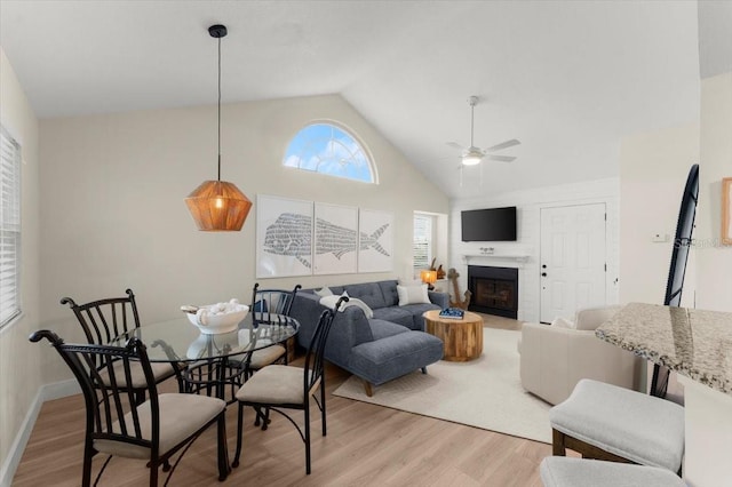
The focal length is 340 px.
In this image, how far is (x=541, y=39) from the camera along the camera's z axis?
3.34m

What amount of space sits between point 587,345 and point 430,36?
10.9 feet

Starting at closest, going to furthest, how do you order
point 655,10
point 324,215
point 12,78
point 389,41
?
point 12,78, point 655,10, point 389,41, point 324,215

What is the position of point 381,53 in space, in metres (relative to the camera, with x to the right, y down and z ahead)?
(0.17, -2.15, 3.83)

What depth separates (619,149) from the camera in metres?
4.43

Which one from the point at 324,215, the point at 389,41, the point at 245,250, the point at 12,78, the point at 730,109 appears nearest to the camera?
the point at 730,109

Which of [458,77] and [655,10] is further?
[458,77]

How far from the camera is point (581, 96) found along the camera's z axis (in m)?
3.87

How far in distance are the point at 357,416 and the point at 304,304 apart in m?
1.29

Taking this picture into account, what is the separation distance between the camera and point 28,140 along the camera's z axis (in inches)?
102

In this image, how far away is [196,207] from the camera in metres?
2.03

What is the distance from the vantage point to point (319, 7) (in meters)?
2.39

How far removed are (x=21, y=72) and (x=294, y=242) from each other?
3.03m

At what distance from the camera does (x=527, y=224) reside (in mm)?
6141

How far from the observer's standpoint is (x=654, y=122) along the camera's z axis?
386 centimetres

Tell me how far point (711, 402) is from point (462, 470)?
5.48 ft

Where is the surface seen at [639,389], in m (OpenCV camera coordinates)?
(2.19, 1.16, 2.70)

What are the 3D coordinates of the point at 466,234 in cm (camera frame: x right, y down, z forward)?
(203, -17, 688)

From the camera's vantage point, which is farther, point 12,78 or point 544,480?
point 12,78

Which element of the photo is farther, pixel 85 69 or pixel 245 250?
pixel 245 250

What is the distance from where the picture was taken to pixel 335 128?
17.6ft

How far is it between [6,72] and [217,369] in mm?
2314

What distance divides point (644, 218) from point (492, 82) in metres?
2.26
